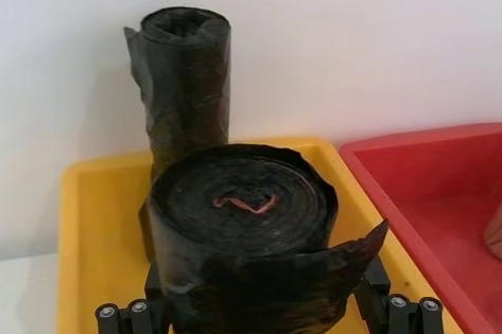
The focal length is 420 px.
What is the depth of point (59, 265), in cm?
21.1
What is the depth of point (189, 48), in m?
0.191
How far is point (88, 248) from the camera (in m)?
0.254
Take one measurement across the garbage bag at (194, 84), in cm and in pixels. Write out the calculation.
Actual size ≈ 4.6 cm
Opposite edges: (141, 94), (228, 79)
Apparent size = √((228 − 141)² + (94 − 79)²) = 88 px
